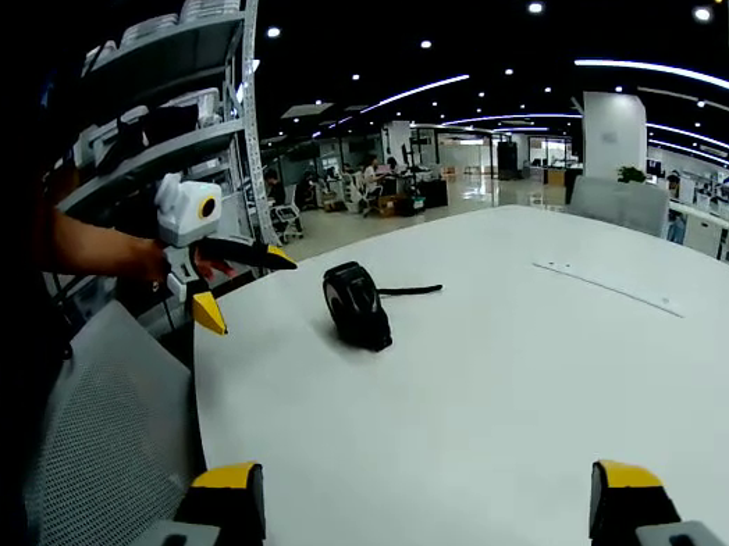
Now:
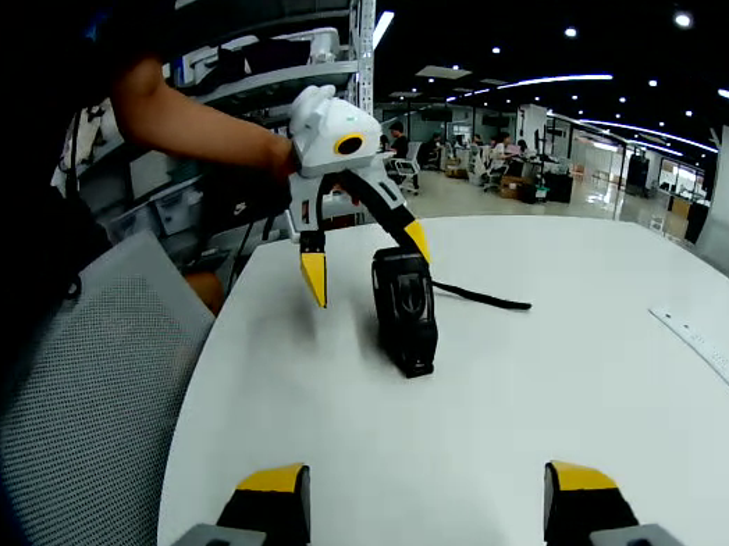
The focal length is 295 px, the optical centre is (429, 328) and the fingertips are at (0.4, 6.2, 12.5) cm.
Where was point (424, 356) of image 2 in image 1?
[385, 332]
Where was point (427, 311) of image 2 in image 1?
[376, 303]
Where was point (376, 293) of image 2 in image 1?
[331, 301]
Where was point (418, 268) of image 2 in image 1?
[362, 274]
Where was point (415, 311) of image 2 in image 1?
[370, 302]
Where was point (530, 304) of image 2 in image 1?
[441, 285]
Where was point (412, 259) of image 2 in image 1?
[355, 269]
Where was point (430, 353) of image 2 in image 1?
[387, 330]
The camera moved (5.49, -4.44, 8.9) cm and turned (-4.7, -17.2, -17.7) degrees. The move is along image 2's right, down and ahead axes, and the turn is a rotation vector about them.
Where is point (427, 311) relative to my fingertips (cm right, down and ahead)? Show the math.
Match in image 1: (376, 303)
Lens distortion: small
Without the rotation = (376, 303) rotated by (4.7, 17.2, 17.7) degrees = (478, 277)
Shift in x = 478 - 427 = 51 px
Pixels from centre = 478 - 429 = 49 px
Depth = (focal length * move right - pixels from centre * move ahead) / shift = (295 * 5.49 - 49 * 8.9) / 51 = (1619.55 - 436.1) / 51 = 1183.45 / 51 = 23.2 cm
Right of the camera = (x - centre x) * depth / focal length = (427 - 429) * 23.2 / 295 = -0.2 cm
Down from the camera = (y - centre y) * depth / focal length = (311 - 328) * 23.2 / 295 = -1.3 cm
Offset = (right, down, depth) - fingertips = (-0.2, -1.3, 23.2) - (0.4, 6.2, 12.5) = (-0.6, -7.5, 10.7) cm
Would closing now pinch that exact spot? no
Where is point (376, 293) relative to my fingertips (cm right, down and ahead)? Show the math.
Match in image 1: (331, 301)
Lens distortion: small
Without the rotation = (331, 301) rotated by (4.7, 17.2, 17.7) degrees = (437, 264)
Shift in x = 437 - 376 = 61 px
Pixels from centre = 437 - 429 = 8 px
Depth = (focal length * move right - pixels from centre * move ahead) / shift = (295 * 5.49 - 8 * 8.9) / 61 = (1619.55 - 71.2) / 61 = 1548.35 / 61 = 25.4 cm
Right of the camera = (x - centre x) * depth / focal length = (376 - 429) * 25.4 / 295 = -4.6 cm
Down from the camera = (y - centre y) * depth / focal length = (293 - 328) * 25.4 / 295 = -3.0 cm
Offset = (right, down, depth) - fingertips = (-4.6, -3.0, 25.4) - (0.4, 6.2, 12.5) = (-5.0, -9.2, 12.9) cm
Would closing now pinch that exact spot? no
